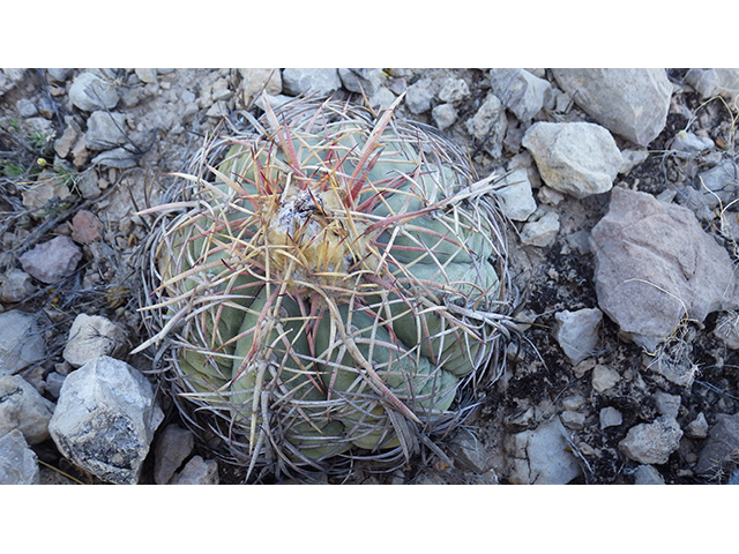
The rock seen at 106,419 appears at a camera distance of 411 mm.
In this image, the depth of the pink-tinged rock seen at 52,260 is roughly 496 mm.
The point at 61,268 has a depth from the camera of 497 mm.
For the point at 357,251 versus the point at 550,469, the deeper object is the point at 550,469.
